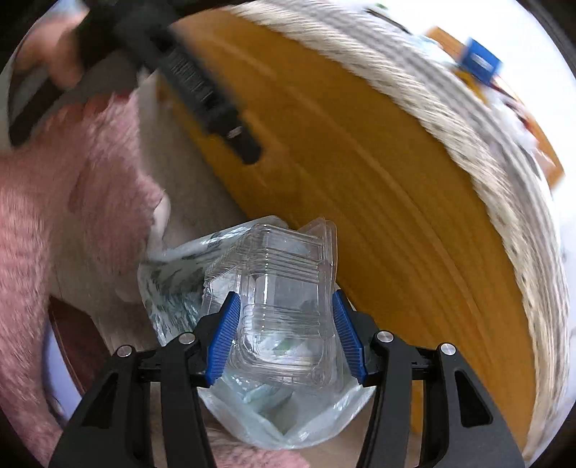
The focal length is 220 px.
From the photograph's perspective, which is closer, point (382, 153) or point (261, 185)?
point (382, 153)

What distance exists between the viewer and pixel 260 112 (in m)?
0.244

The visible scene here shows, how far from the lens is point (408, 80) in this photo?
0.121 metres

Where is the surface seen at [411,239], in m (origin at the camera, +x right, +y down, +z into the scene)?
(0.111, 0.000, 0.176)

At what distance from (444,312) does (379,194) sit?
13.5 cm

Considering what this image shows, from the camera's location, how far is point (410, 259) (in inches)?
7.24

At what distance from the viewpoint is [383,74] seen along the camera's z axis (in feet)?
0.418

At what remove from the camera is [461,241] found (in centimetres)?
13.6

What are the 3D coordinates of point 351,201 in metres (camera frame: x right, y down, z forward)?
(0.064, -0.038, 0.210)

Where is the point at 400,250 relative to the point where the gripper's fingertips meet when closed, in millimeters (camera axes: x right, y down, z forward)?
(106, -26, 60)

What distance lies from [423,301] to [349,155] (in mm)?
160

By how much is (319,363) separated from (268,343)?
37 mm

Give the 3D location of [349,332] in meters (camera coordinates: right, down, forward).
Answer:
(0.026, 0.038, 0.083)

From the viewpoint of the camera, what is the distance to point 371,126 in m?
0.158

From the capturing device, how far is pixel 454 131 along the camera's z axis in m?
0.111

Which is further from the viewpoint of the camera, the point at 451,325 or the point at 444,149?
the point at 451,325

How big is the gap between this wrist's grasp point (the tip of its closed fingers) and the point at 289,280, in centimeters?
1.3

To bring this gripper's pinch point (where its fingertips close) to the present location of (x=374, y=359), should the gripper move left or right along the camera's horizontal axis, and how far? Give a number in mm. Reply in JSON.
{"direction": "right", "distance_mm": 30}

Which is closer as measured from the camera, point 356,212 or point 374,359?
point 374,359

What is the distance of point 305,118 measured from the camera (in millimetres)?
202

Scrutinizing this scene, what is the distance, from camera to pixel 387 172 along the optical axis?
0.548ft

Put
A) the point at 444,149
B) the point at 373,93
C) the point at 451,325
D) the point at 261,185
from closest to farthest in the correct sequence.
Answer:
1. the point at 444,149
2. the point at 373,93
3. the point at 451,325
4. the point at 261,185

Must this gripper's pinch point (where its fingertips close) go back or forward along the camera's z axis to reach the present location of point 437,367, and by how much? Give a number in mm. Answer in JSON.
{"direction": "back", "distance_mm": 73}

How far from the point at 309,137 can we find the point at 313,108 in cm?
3.2

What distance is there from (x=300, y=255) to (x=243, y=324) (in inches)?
2.22

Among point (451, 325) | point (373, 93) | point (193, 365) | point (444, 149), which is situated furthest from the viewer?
point (451, 325)

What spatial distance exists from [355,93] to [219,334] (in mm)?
195
